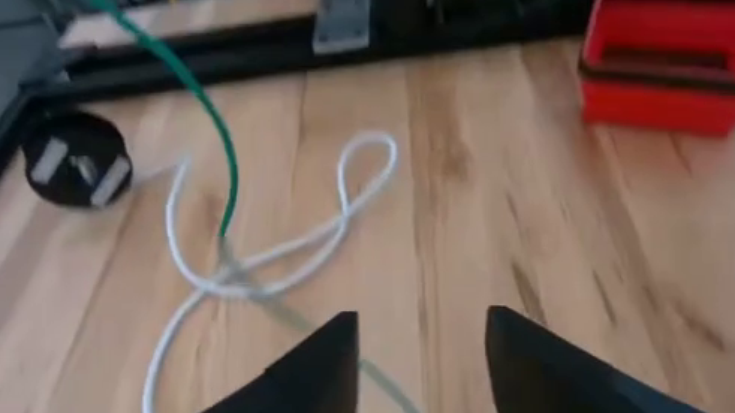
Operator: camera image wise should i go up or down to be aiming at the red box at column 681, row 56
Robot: Up.
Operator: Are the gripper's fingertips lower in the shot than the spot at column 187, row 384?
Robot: No.
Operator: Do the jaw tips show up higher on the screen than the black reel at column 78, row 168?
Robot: No.
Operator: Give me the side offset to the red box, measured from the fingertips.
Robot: Right: 213mm.
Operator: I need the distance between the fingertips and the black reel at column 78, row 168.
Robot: 341mm.
